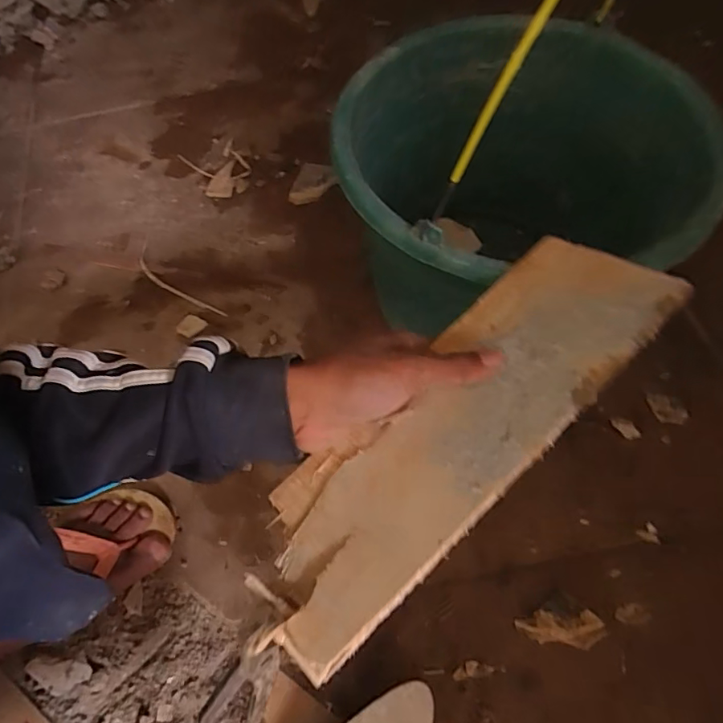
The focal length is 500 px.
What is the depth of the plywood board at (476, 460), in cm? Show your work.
Endpoints: (633, 264), (277, 640)
True size ~ 28.3 cm
Size in pixels = sqrt((633 - 277)**2 + (640 - 264)**2) = 518 px
Distance from the camera = focal length * true size / size in pixels = 500 * 28.3 / 518 = 27.3 cm
